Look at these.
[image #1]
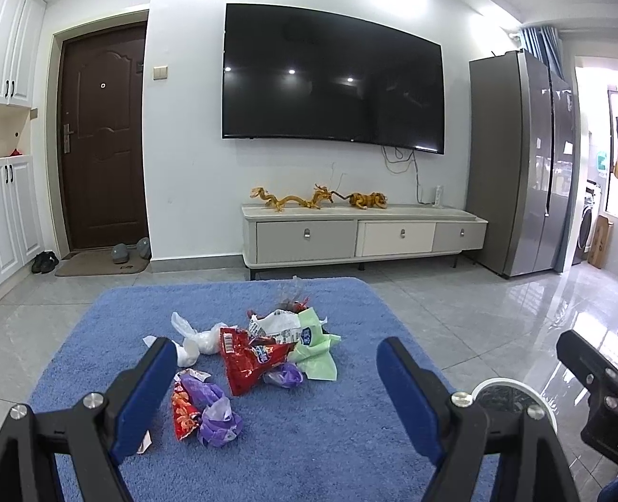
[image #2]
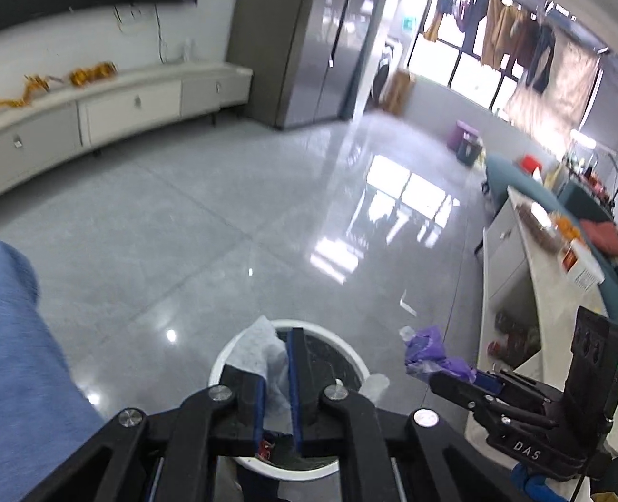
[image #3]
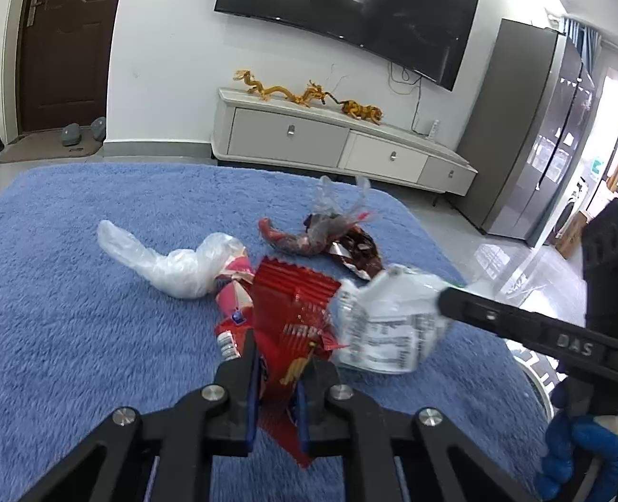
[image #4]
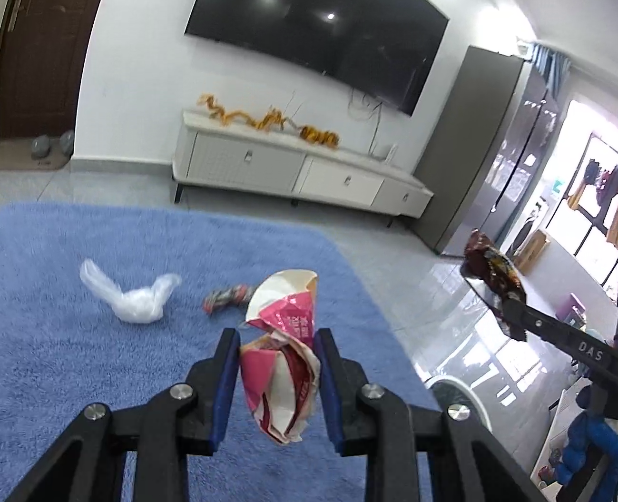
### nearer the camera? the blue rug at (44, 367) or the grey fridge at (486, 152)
the blue rug

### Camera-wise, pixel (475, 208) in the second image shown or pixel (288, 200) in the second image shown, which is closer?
pixel (288, 200) in the second image shown

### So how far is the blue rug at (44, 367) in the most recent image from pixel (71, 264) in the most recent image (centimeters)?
14.0 centimeters

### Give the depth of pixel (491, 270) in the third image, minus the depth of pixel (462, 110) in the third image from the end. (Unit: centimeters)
-146.7 centimeters

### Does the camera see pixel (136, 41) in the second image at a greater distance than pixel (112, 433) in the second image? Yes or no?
yes

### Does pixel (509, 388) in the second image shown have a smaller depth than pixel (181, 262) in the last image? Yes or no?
yes

